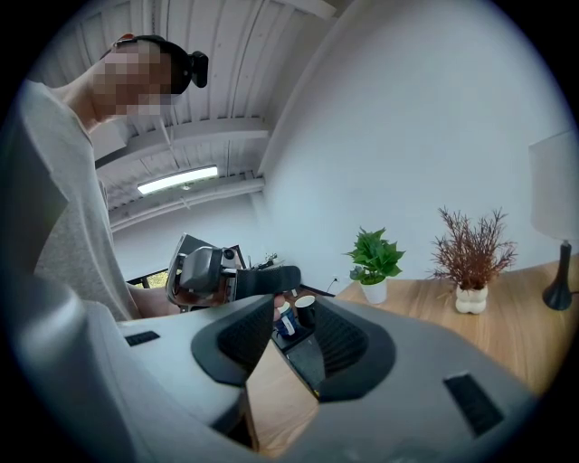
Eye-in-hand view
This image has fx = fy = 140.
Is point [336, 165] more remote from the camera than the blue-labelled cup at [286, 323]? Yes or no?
yes
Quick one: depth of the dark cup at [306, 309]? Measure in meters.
0.387m
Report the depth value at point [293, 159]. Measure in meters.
1.845m
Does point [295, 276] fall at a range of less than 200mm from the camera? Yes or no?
yes
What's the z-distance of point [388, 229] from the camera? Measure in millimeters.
991mm
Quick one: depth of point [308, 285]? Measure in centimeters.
249.9cm
